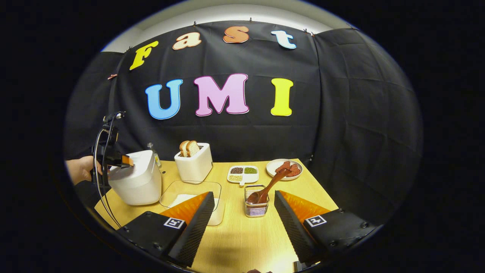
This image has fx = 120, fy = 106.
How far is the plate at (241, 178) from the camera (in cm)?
61.5
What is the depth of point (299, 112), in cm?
79.6
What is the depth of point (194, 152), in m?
0.569
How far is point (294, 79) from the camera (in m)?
0.729
